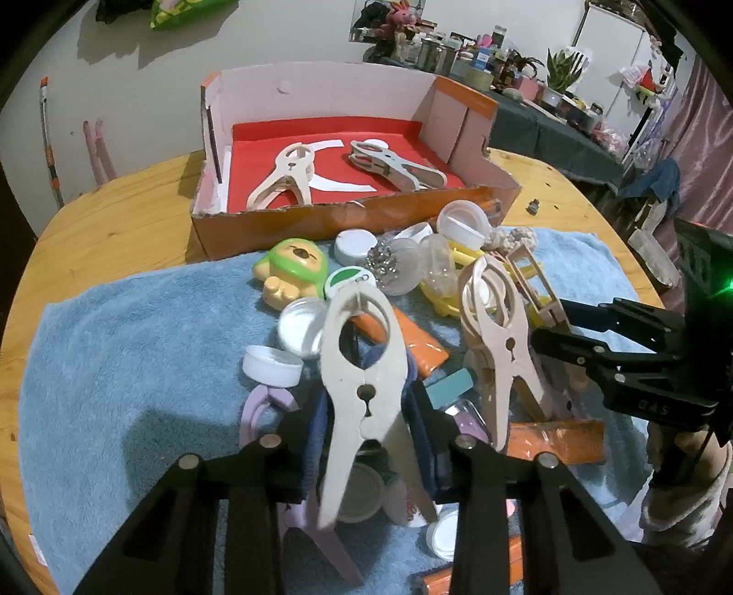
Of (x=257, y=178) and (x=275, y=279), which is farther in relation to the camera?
(x=257, y=178)

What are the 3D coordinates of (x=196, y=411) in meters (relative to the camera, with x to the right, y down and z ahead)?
(-0.093, 0.055, 0.129)

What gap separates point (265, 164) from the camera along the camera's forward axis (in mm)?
256

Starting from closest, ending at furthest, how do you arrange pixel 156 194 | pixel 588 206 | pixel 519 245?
pixel 519 245 < pixel 156 194 < pixel 588 206

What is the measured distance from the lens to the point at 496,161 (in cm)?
38.2

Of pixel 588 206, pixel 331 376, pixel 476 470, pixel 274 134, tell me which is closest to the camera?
pixel 476 470

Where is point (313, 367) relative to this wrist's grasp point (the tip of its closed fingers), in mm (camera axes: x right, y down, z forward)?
(-28, -4, 20)

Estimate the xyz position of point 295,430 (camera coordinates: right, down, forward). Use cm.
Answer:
(-2.2, 3.8, 8.3)

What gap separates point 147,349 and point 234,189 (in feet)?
0.556

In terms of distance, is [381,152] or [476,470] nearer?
[476,470]

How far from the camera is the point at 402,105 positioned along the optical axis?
30.9cm

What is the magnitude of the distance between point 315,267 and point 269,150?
0.211m

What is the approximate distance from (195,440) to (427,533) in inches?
5.22

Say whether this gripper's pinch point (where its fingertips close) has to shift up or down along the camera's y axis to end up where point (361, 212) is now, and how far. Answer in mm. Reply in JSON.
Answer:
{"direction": "up", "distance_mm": 104}

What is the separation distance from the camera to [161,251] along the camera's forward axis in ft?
0.615

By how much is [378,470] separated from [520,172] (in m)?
0.475

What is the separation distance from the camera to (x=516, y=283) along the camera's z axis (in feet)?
0.581

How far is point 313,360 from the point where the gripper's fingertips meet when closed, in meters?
0.035

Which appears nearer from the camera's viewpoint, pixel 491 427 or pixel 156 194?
pixel 491 427

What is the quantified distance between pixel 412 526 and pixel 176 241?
0.263 metres

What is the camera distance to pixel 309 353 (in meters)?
0.147

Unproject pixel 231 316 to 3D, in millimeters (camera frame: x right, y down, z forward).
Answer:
(-83, 2, 161)

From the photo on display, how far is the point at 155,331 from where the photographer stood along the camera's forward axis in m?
0.146

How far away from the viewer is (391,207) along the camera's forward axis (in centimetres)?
19.3

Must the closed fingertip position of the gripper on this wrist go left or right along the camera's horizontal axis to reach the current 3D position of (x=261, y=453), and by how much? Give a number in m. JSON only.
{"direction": "left", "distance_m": 0.030}

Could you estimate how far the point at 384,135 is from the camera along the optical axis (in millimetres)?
328

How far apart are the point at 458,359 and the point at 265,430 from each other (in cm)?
12.0
